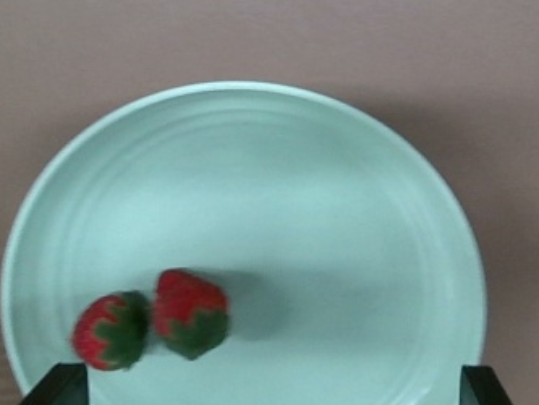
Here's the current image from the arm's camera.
Toward the red strawberry near (x=110, y=329): must the pale mint-green plate near (x=266, y=187) shift left or right in the frame?
Answer: left
Which vertical direction in the frame gets the red strawberry near (x=110, y=329) over to the pale mint-green plate near (x=266, y=187)?
Answer: up
Is the width of the red strawberry near (x=110, y=329) greater than 2in? Yes or no?
Answer: no
